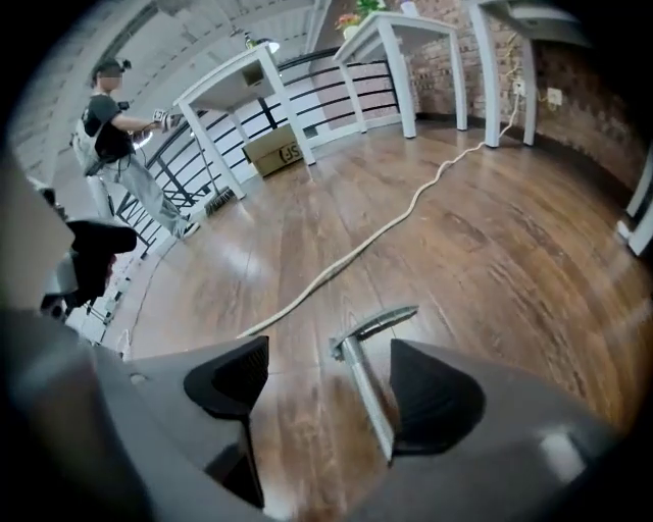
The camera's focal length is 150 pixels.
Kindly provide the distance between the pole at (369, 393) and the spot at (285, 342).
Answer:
14.0 cm.
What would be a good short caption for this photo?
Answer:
Gripper reaching toward a hammer on the floor
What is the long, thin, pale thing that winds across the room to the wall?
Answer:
A power cord
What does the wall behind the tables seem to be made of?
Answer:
It seems to be made of brick.
